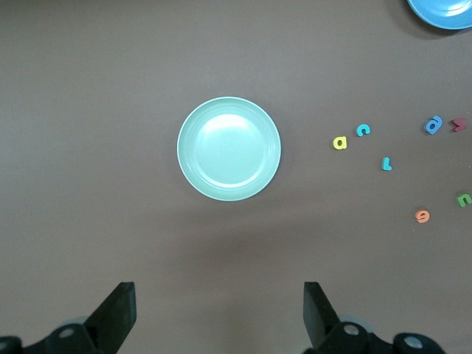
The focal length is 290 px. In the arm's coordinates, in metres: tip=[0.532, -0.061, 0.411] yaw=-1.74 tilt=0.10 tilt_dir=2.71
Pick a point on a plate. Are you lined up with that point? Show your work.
Plate: pixel (228, 143)
Where the gripper would land: (238, 174)
Error right in the picture ≈ -0.018 m
Error up in the picture ≈ 0.061 m
Picture right, in the arm's axes = (cos(yaw), sin(yaw)) = (cos(-1.74), sin(-1.74)) = (-0.168, -0.986)
Picture up, in the arm's axes = (-sin(yaw), cos(yaw)) = (0.986, -0.168)
Move = error right × picture right + error up × picture up = -0.018 × (-0.168, -0.986) + 0.061 × (0.986, -0.168) = (0.063, 0.007) m
Target = tip + move = (0.532, -0.061) + (0.063, 0.007) = (0.595, -0.054) m
Distance to move = √(0.063² + 0.007²) = 0.063 m
Lined up (within 0.02 m)? 0.063 ≥ 0.02, so no
